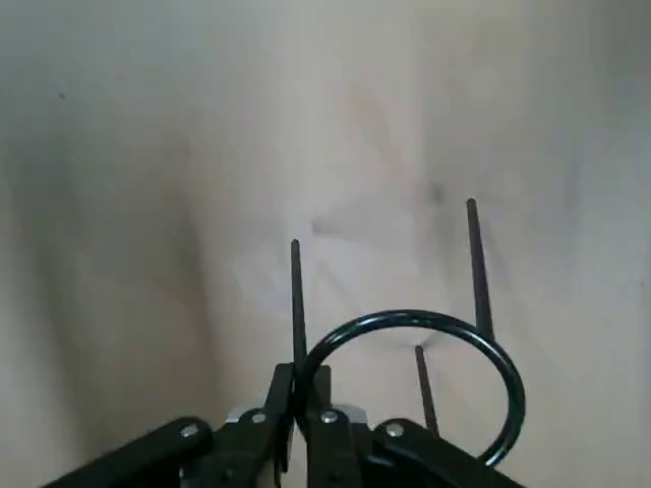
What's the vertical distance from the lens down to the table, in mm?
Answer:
266 mm
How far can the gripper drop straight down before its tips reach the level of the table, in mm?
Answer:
125 mm
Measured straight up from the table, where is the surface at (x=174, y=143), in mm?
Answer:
0 mm
